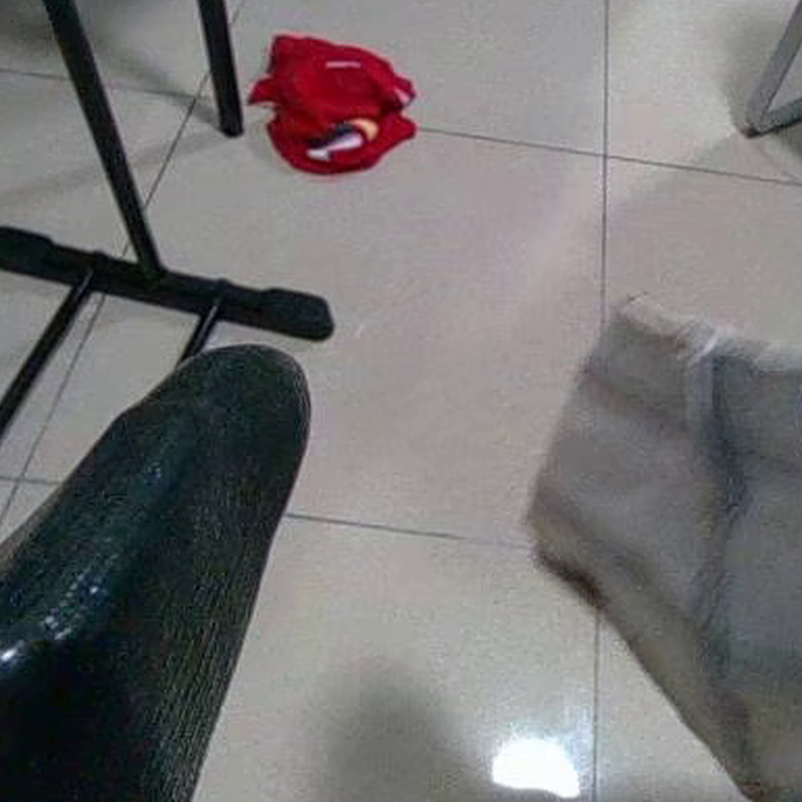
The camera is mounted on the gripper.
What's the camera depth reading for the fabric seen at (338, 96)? Roughly 1077 millimetres
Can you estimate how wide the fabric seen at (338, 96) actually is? Roughly 218 millimetres
